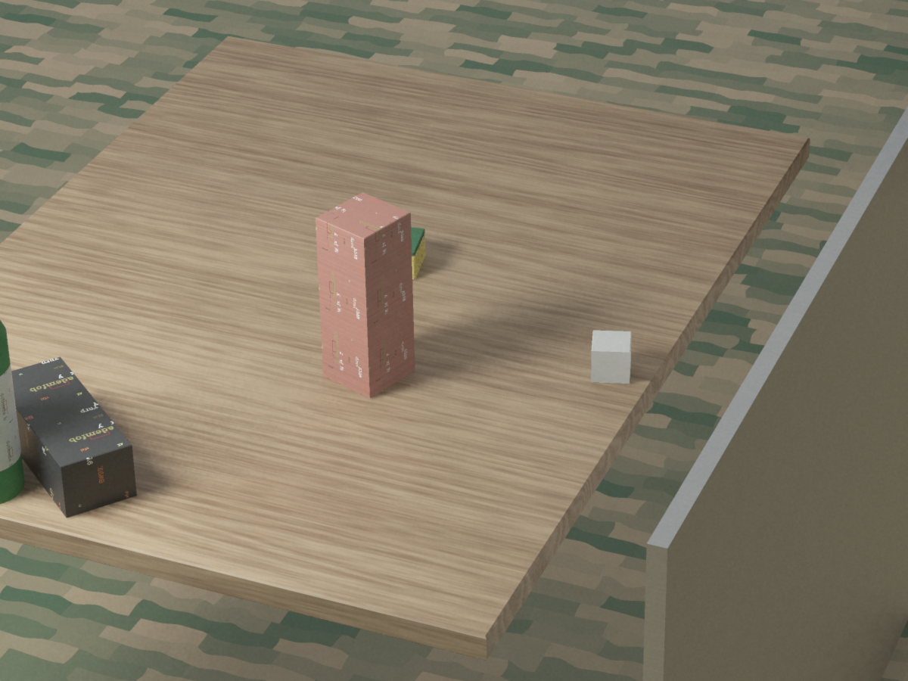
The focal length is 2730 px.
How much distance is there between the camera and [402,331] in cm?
298.6

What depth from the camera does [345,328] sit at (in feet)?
9.712

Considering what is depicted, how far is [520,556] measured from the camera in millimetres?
2737

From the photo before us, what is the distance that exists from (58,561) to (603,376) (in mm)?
1233

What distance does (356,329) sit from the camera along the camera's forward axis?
9.673 ft

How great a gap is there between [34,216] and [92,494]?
63.1 cm

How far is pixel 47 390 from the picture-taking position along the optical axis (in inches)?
113.77

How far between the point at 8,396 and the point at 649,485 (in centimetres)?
151.1

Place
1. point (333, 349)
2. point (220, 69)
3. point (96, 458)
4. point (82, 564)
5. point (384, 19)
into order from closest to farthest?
point (96, 458) < point (333, 349) < point (220, 69) < point (82, 564) < point (384, 19)

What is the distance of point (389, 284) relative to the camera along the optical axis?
2.937 m

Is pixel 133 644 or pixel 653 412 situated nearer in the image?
pixel 133 644

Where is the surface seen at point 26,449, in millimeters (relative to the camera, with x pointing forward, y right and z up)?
(2870, -451, -114)

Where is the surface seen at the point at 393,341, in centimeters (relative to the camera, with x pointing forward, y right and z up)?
(298.0, -6.6, -0.1)

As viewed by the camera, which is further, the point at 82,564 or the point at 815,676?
the point at 82,564

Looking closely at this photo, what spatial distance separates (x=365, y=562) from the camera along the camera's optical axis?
8.965ft

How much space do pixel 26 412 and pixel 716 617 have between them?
0.750 m

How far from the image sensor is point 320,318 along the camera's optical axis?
9.786 ft

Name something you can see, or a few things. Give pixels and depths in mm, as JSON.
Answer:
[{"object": "block", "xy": [611, 356], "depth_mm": 2984}]
